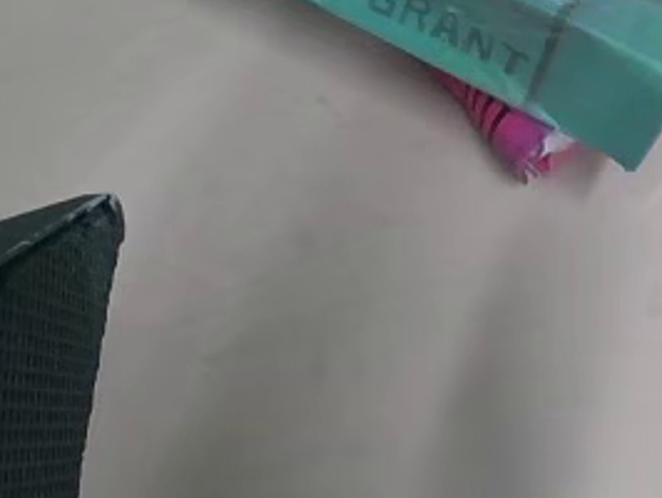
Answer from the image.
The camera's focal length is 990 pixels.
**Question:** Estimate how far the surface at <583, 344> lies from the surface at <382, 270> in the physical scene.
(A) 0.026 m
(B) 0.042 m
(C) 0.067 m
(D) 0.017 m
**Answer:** B

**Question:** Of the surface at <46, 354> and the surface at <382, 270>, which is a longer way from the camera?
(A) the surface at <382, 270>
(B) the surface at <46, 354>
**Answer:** A

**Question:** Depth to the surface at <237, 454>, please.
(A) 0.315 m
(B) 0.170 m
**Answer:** B

